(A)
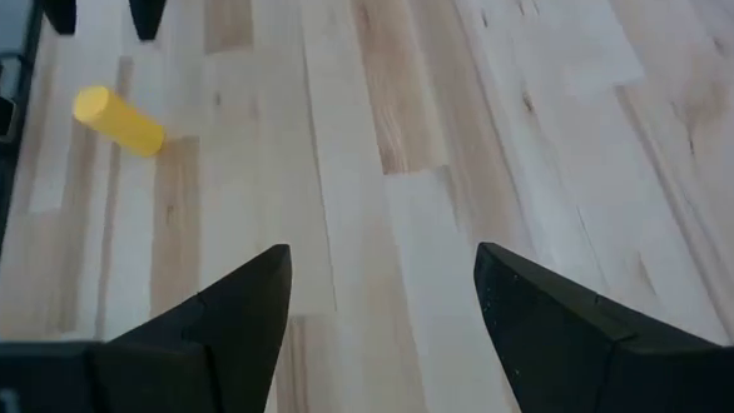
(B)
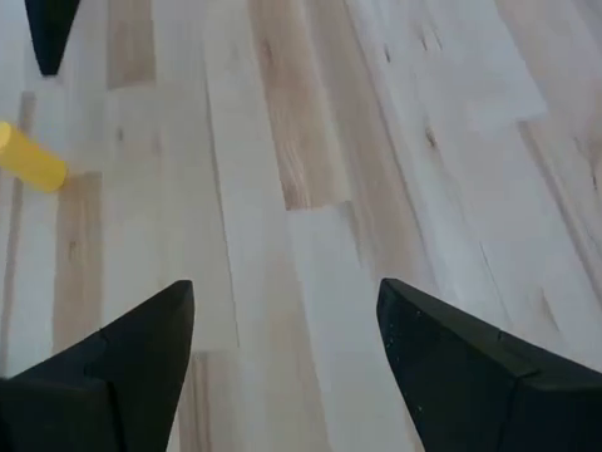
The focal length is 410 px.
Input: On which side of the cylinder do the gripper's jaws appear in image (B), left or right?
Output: right
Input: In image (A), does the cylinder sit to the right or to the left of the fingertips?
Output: left
